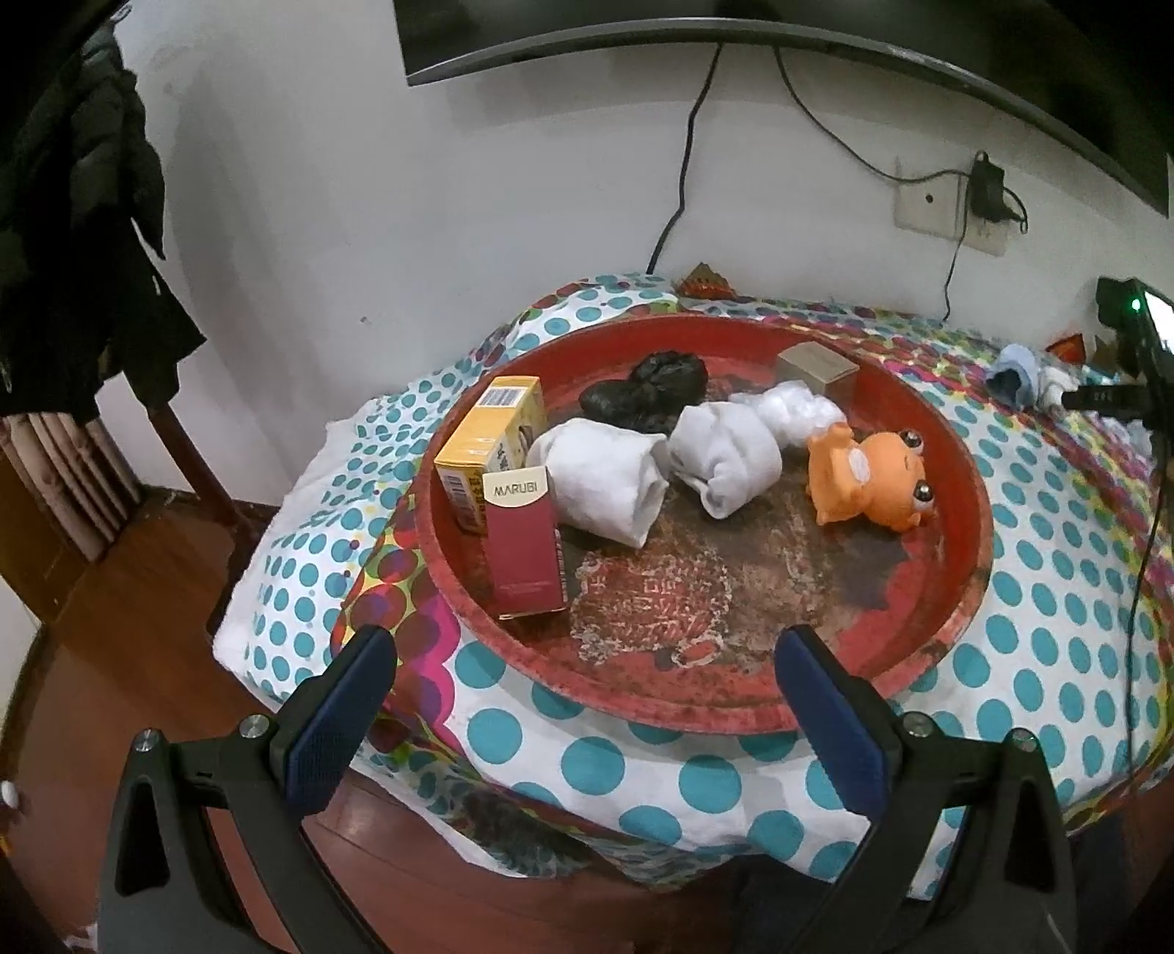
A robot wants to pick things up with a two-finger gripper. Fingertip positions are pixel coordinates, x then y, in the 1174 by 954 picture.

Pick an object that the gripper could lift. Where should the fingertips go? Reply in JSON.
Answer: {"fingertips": [[792, 462], [938, 505]]}

